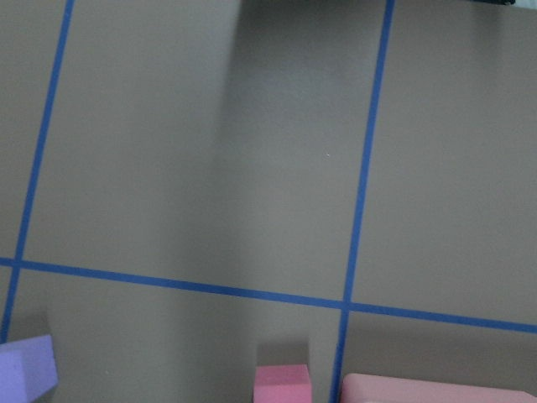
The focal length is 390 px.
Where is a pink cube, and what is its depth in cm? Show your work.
Location: (280, 384)
Edges: (255, 383), (310, 383)
Size in pixels = 310 - 255 = 55 px
Real size ≈ 5.8 cm
Distance from the camera = focal length * real size / size in pixels = 390 * 5.8 / 55 = 41.1 cm
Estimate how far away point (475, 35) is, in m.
0.49
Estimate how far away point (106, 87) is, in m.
0.48
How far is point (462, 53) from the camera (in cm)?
48.5
